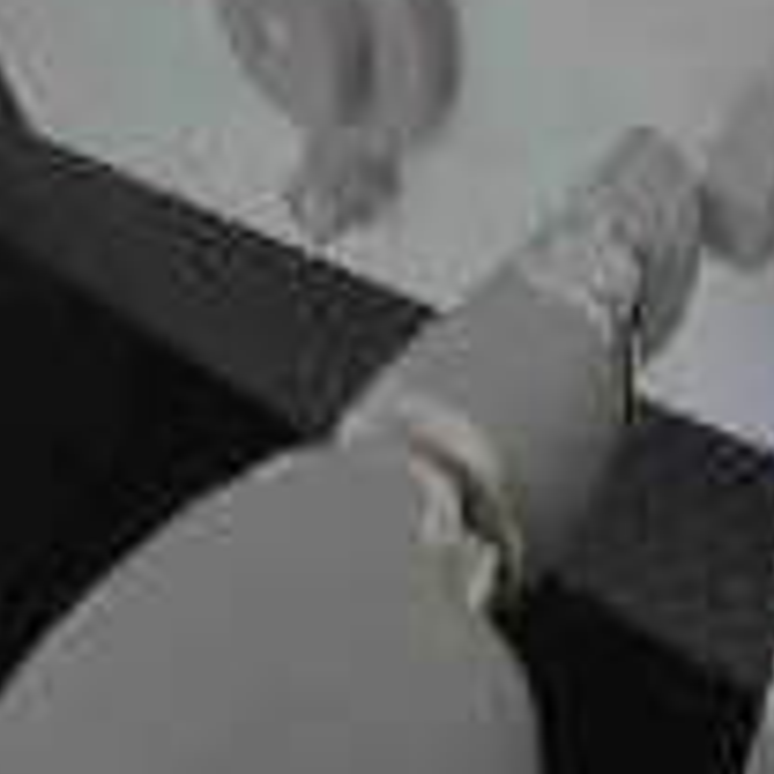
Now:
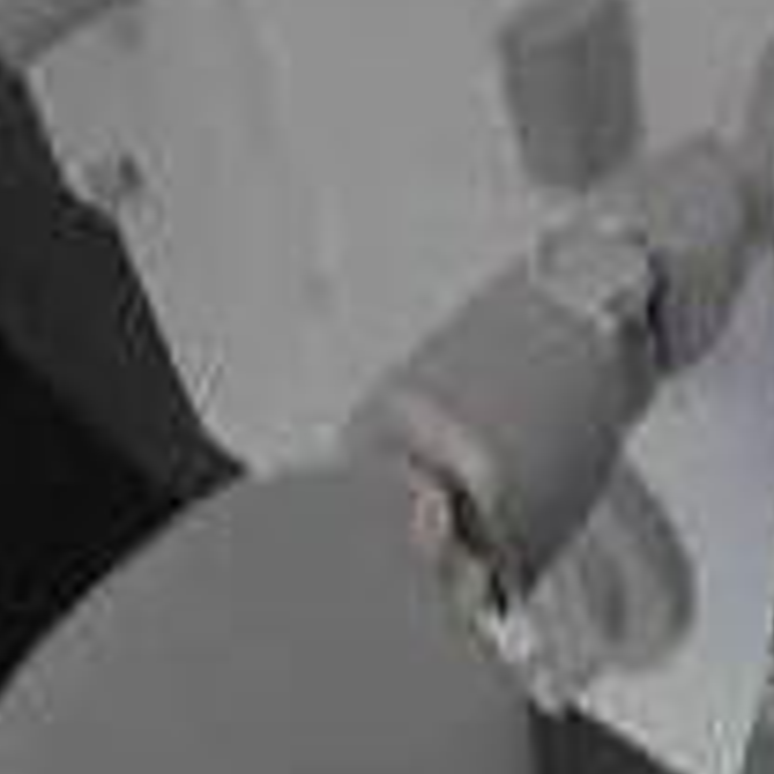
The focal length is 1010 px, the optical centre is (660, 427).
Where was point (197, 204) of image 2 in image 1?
out of view
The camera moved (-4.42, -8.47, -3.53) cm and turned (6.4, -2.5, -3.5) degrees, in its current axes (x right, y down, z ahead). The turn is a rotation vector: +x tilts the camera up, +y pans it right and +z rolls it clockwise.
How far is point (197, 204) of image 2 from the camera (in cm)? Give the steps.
Match in image 1: out of view, so can't triangulate
Estimated depth ≈ 24.9 cm
